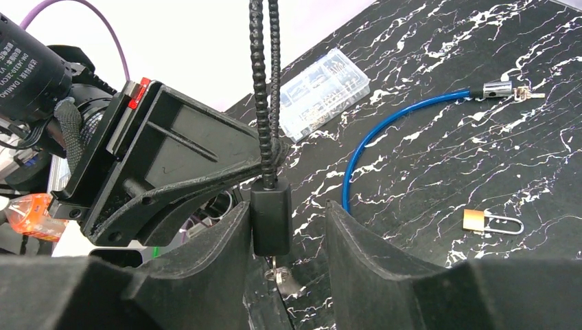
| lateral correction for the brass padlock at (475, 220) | Right. |
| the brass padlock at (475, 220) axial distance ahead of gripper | 13 cm. |
